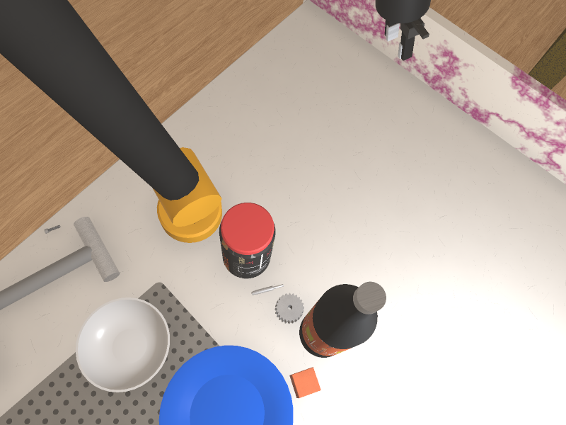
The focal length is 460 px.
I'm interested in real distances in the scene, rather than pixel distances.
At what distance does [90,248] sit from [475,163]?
0.702 m

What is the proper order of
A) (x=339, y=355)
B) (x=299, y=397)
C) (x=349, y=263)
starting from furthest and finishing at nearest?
(x=349, y=263), (x=339, y=355), (x=299, y=397)

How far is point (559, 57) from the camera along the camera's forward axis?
1869 millimetres

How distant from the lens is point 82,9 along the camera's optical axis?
6.532 ft

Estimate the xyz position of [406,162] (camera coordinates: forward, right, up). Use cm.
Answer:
(87.0, 23.1, 9.3)

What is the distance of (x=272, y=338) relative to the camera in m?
0.734

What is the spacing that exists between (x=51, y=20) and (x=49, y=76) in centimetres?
4.9

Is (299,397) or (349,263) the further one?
(349,263)

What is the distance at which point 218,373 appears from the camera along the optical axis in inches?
27.59

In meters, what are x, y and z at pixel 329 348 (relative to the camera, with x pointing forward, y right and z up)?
(0.606, 0.060, -0.177)

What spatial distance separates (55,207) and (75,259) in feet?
3.473

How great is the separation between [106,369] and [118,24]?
1711 mm

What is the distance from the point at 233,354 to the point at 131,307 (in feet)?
0.559

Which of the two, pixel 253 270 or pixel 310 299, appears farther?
pixel 310 299

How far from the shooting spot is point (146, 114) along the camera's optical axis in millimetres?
469

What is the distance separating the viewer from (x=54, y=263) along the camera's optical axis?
28.60 inches

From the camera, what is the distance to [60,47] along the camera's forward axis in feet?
1.080

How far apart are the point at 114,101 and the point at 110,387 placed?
1.424 ft

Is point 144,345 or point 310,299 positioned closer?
point 144,345

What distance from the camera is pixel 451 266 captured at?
803mm

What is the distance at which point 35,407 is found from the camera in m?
0.669

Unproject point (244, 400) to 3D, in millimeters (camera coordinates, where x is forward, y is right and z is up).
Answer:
(692, -57, -280)

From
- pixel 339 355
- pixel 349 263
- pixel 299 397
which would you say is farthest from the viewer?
pixel 349 263
